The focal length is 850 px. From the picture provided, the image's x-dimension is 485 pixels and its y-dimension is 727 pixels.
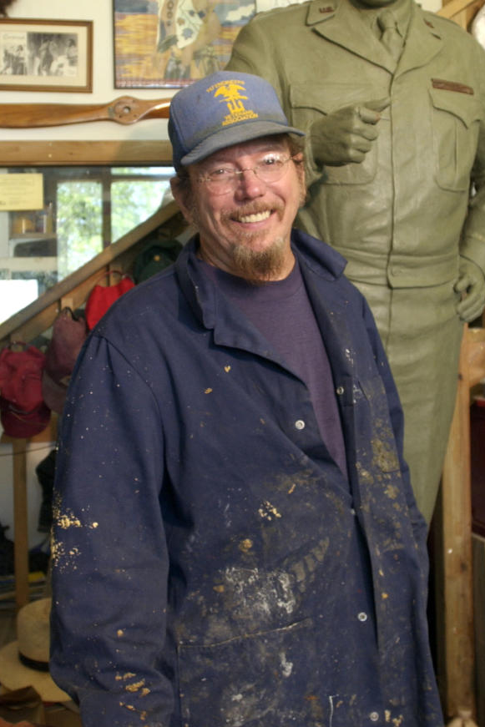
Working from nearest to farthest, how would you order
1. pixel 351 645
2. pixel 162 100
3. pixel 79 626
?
pixel 79 626 < pixel 351 645 < pixel 162 100

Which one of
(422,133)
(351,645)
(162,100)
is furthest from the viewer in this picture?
(162,100)

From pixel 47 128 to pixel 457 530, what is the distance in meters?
2.44

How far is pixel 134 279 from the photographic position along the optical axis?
3.33 meters

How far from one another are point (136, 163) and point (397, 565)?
2.79m

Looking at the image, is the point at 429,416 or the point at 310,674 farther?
the point at 429,416

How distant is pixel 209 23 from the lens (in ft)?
12.6

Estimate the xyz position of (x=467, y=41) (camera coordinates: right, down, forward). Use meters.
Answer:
(0.63, -0.90, 2.32)

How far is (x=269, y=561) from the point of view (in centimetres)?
135

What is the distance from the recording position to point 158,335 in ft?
4.45

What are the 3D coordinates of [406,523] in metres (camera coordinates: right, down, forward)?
(0.29, 0.28, 1.51)

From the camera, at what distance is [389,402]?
1.69m

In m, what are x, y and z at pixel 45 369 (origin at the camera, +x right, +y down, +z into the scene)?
(-0.71, 0.02, 3.13)

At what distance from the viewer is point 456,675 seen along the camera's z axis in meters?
2.89

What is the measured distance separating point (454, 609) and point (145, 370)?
1972mm

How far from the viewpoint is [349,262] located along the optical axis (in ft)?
7.09

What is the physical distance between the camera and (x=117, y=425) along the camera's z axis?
1294mm

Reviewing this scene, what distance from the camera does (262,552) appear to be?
1.35 m

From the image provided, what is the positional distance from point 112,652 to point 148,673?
2.6 inches

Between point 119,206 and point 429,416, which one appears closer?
point 429,416

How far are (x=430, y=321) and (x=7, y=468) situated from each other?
2.49 m

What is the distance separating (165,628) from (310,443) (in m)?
0.36

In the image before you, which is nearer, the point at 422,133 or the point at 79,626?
the point at 79,626
